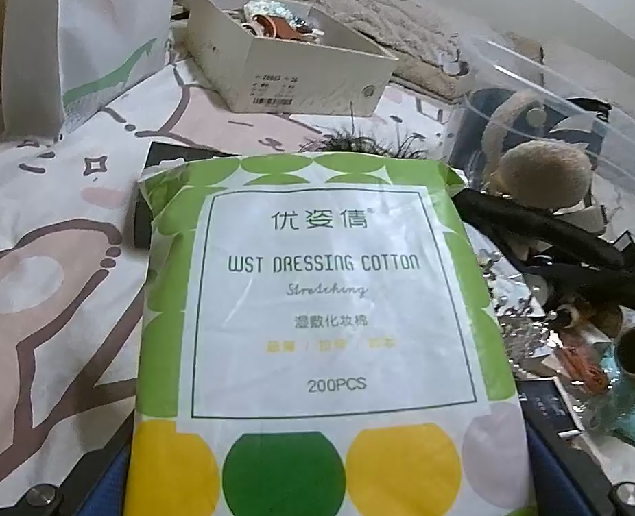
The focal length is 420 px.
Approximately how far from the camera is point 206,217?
12.4 centimetres

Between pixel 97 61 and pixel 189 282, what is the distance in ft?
1.303

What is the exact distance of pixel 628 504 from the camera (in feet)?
0.182

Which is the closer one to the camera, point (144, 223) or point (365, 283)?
point (365, 283)

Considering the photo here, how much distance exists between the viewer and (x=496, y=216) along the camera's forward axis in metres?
0.361

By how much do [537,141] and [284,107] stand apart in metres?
0.362

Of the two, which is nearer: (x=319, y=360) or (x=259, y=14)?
(x=319, y=360)

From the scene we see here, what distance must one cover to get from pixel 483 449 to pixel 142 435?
7.9 cm

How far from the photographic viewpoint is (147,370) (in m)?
0.095

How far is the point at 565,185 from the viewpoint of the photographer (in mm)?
395

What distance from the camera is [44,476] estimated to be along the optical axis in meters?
0.160

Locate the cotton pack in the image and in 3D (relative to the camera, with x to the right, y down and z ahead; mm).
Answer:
(329, 353), at (3, 23, 99)

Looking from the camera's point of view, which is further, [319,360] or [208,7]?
[208,7]

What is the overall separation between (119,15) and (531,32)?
1234mm

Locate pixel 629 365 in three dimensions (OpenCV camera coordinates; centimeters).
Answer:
(25.9, 8.5, 27.2)

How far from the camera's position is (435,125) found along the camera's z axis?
0.723 meters

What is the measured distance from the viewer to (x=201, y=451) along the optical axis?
83 mm

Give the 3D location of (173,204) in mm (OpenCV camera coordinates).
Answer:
(-46, -18, 129)
